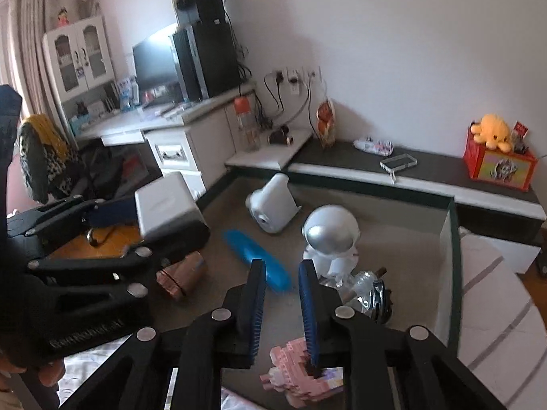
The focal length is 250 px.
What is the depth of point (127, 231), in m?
1.505
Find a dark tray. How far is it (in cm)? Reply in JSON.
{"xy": [451, 252], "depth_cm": 17.7}
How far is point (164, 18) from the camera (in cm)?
111.4
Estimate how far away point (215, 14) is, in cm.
86.9
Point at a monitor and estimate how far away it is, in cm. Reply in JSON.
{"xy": [153, 59], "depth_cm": 116.2}
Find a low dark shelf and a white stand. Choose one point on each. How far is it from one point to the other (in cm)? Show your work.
Low dark shelf: pixel (425, 167), depth ~ 88.8 cm
White stand: pixel (273, 203), depth ~ 26.7 cm
Gap across the image ~ 62.9 cm
Depth gap = 88.8 - 26.7 = 62.1 cm
Total distance = sqrt(gap across the image**2 + depth gap**2) = sqrt(62.9**2 + 62.1**2) = 88.4 cm
